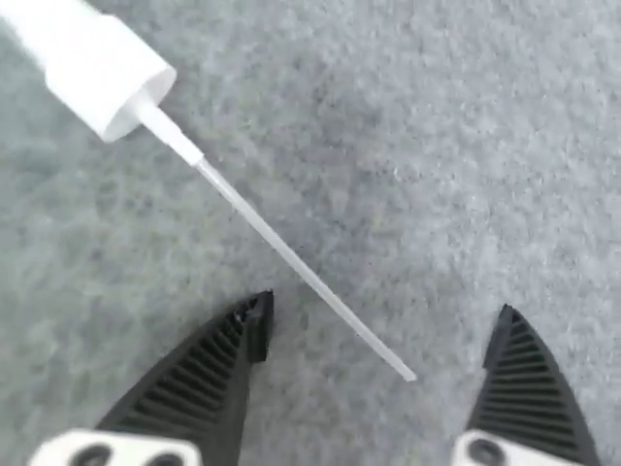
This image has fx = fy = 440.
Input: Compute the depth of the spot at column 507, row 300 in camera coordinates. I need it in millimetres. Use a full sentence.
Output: From where the picture was taken, the spot at column 507, row 300 is about 169 millimetres away.
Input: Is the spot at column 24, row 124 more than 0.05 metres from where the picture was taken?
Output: Yes.
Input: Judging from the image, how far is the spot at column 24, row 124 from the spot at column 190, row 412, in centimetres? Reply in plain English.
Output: Straight-line distance, the spot at column 24, row 124 to the spot at column 190, row 412: 8.0 centimetres.
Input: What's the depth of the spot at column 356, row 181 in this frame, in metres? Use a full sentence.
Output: The z-distance from the camera to the spot at column 356, row 181 is 0.148 metres.
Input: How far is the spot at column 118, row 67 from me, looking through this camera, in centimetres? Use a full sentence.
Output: The depth of the spot at column 118, row 67 is 10.6 centimetres.
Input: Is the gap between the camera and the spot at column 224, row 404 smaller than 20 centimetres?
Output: Yes.
